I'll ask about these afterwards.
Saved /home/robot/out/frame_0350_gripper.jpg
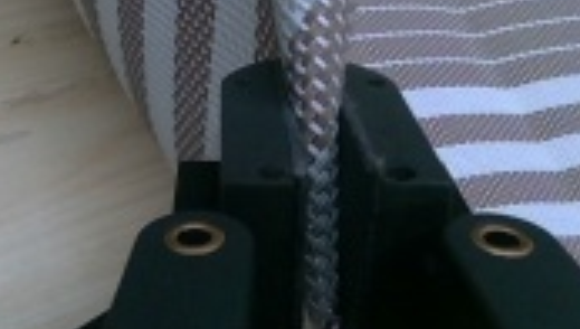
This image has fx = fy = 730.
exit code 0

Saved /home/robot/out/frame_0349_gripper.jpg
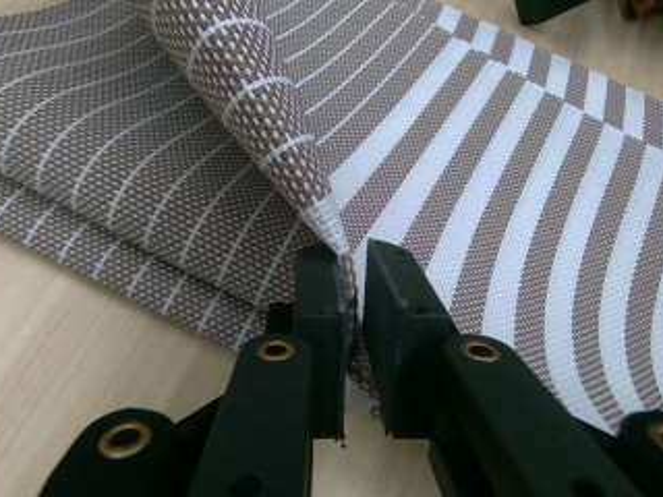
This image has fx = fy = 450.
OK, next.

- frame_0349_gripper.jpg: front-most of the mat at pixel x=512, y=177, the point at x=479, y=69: the mat at pixel x=512, y=177
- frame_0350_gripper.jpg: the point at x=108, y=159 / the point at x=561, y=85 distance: 16 cm
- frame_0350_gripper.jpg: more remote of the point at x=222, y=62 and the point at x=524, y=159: the point at x=524, y=159
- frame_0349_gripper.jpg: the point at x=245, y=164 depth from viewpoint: 16 cm
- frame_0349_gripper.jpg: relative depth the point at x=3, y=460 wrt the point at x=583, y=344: -5 cm
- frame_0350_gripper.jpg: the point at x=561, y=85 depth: 26 cm
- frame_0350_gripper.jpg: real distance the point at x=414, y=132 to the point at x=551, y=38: 20 cm
